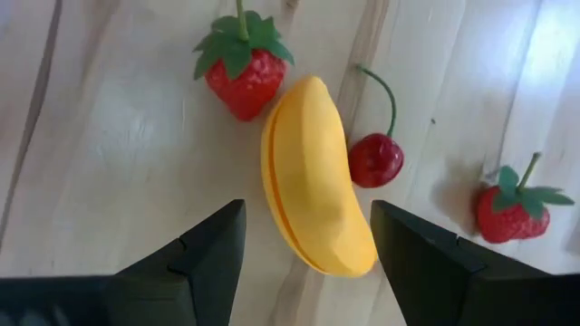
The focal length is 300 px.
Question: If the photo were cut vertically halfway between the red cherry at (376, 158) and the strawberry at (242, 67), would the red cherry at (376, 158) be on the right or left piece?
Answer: right

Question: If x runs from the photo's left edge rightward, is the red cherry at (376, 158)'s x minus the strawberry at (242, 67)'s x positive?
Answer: yes

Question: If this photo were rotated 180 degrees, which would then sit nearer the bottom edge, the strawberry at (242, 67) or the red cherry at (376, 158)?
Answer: the strawberry

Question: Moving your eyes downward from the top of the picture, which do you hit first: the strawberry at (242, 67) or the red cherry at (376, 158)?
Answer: the strawberry

